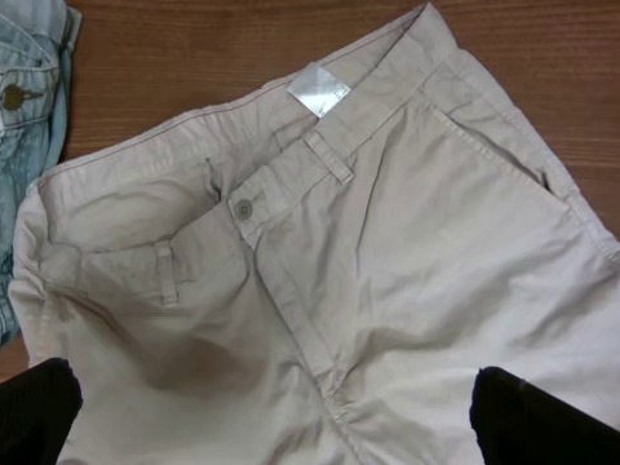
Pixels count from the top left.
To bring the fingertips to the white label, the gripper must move 3.5 centimetres right, 2.7 centimetres up and 31.5 centimetres forward.
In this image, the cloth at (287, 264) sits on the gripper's right.
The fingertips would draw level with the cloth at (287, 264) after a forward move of 24.3 centimetres.
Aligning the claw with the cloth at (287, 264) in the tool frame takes 1.0 centimetres right and 11.1 centimetres down.
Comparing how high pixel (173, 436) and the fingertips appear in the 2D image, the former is lower.
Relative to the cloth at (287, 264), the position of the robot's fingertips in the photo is lower.
